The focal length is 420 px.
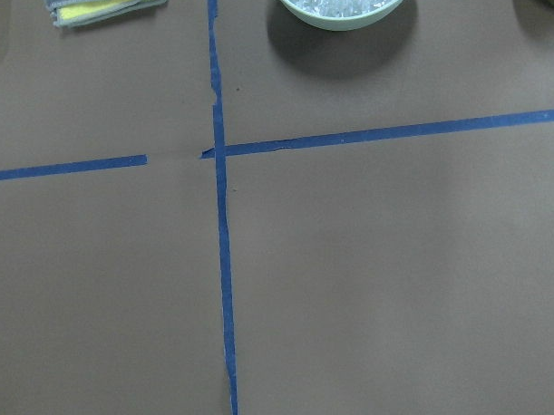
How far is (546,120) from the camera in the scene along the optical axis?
349 mm

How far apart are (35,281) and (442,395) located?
0.39 metres

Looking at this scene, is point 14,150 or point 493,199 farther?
point 14,150

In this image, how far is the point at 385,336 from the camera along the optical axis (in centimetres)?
35.5

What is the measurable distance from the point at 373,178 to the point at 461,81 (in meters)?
0.12

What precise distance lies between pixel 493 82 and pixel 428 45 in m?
0.06

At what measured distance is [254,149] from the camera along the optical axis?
0.39 m

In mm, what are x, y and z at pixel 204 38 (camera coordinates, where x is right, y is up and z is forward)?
(-70, 163, 403)

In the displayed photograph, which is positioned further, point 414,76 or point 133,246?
point 133,246

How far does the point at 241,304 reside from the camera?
377 mm

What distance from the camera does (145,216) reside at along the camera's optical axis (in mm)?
398

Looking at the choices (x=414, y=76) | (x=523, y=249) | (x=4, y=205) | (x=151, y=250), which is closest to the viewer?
(x=523, y=249)

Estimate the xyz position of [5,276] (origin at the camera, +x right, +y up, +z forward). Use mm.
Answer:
(-267, -68, 416)

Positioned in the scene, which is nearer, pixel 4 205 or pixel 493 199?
pixel 493 199

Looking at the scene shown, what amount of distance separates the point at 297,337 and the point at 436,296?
12.3cm

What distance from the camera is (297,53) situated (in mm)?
387

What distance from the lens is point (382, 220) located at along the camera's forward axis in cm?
36.3

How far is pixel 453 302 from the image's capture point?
0.35m

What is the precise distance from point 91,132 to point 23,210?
0.10 m

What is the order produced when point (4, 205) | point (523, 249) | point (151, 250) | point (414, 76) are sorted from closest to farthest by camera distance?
1. point (523, 249)
2. point (414, 76)
3. point (151, 250)
4. point (4, 205)

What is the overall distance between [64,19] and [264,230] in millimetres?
289

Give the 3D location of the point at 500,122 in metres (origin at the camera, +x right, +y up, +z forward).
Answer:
(0.191, 0.072, 0.354)

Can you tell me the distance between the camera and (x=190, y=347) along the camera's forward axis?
381mm
